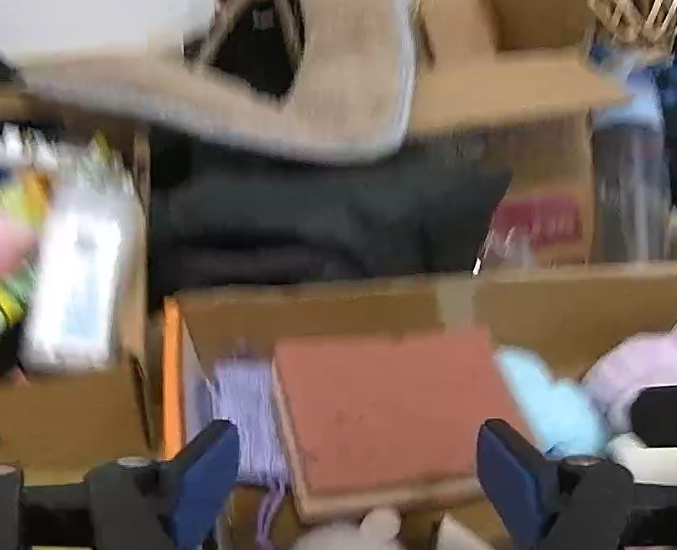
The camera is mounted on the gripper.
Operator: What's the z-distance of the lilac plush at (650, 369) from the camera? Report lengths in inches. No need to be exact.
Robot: Approx. 12 inches
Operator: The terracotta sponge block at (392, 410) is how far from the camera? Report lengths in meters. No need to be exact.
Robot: Approx. 0.24 meters
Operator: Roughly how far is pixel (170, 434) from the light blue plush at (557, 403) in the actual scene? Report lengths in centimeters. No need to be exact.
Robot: Approx. 18 centimeters
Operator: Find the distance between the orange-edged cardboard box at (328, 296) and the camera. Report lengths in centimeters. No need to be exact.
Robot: Approx. 30 centimeters
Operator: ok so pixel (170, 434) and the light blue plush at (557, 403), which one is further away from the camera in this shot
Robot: The light blue plush at (557, 403)
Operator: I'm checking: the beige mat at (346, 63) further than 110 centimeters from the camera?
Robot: No
